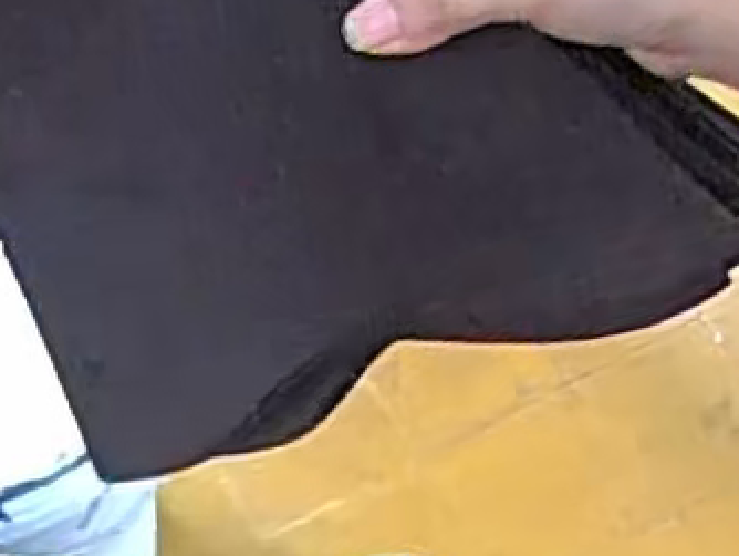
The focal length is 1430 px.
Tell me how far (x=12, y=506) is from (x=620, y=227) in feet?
2.557

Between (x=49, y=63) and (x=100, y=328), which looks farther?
(x=100, y=328)

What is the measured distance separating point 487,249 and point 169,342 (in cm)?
11.3

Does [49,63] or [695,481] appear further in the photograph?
[695,481]

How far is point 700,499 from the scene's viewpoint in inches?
63.42

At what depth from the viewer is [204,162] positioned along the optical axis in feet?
1.508

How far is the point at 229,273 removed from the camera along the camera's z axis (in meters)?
0.480

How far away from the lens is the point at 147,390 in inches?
19.80

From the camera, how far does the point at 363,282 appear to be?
47.3 centimetres

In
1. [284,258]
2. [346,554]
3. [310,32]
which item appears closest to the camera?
[310,32]

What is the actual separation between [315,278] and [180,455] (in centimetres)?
10.0

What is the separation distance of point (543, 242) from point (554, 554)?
3.773ft

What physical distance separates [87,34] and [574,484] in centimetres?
126.8

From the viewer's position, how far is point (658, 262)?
46.9 centimetres

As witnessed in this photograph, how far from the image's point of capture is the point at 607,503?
1601 millimetres

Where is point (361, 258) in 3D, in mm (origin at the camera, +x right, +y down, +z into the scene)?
(-2, -7, 469)

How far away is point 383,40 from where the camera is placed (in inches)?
16.59

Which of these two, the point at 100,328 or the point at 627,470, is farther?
the point at 627,470

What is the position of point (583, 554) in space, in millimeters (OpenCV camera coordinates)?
(233, 301, 1570)

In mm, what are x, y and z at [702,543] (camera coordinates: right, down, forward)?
(366, 292, 1572)

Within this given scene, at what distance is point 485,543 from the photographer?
157.2cm

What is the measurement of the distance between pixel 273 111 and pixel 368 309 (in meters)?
0.076

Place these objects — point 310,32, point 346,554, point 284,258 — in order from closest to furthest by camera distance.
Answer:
point 310,32, point 284,258, point 346,554
